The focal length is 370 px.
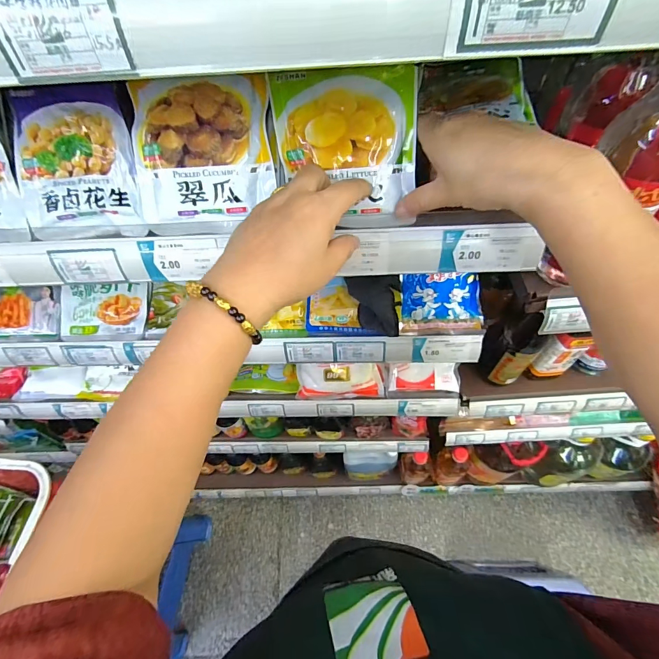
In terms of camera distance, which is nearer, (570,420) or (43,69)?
(43,69)

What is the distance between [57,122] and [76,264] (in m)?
0.114

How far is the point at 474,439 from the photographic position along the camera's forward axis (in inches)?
31.62

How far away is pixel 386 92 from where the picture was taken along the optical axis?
271 millimetres

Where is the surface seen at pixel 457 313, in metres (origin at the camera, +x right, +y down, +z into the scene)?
(0.153, -0.019, 0.437)

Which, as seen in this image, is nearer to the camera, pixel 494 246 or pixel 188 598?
pixel 494 246

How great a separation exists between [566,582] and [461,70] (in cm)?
111.4

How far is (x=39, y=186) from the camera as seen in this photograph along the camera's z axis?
0.996ft

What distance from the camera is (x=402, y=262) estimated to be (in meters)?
0.316

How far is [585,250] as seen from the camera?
208 mm

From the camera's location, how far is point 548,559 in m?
1.135

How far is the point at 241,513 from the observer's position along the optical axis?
4.063 ft

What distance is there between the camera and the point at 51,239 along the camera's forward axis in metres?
0.321

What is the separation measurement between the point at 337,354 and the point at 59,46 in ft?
1.188

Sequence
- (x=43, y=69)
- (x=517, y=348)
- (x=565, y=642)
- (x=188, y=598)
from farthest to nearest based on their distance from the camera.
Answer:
(x=188, y=598) > (x=517, y=348) > (x=565, y=642) > (x=43, y=69)

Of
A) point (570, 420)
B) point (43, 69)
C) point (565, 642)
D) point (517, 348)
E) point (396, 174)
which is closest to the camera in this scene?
point (43, 69)

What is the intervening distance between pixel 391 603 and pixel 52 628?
195 millimetres

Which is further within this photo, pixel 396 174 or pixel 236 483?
pixel 236 483

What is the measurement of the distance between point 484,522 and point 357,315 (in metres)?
1.088

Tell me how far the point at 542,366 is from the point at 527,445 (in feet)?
1.399

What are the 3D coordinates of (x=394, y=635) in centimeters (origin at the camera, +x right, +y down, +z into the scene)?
(4.1, 19.2, 23.0)

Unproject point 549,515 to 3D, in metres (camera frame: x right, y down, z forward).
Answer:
(0.721, 0.611, 1.201)

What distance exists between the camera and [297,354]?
1.537ft
